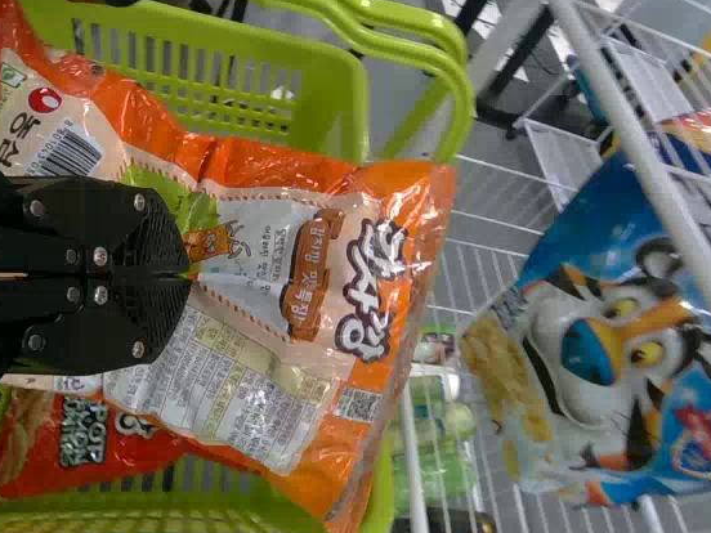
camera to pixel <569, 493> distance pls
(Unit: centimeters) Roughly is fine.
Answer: 43 cm
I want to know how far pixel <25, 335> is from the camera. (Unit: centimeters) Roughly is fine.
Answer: 11 cm
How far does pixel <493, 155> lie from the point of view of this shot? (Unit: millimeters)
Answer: 2042 mm
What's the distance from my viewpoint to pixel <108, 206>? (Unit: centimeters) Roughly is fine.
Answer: 14 cm
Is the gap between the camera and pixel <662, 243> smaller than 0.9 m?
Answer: yes
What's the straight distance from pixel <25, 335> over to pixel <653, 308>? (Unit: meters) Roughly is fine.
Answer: 0.39 m
